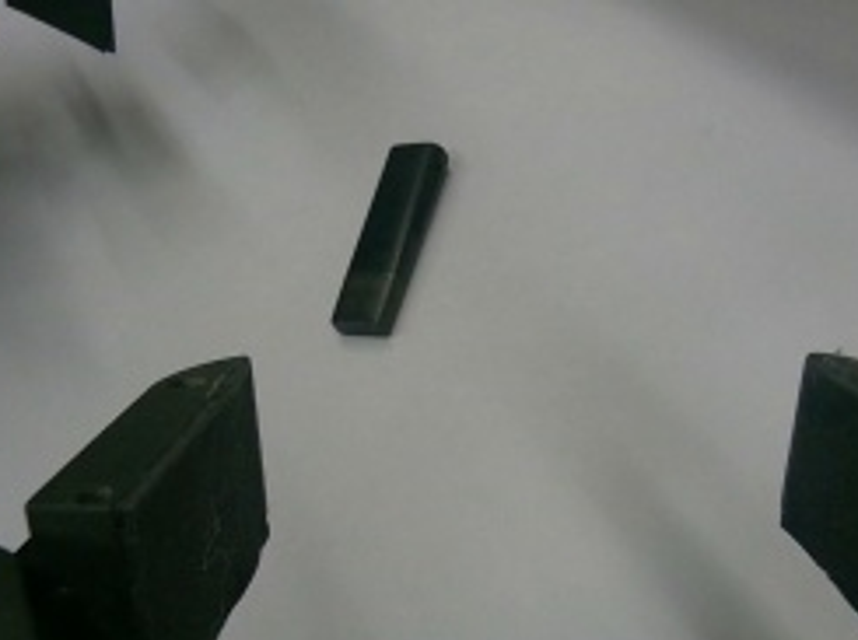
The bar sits twenty-one centimetres from the camera.
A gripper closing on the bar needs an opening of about two centimetres.
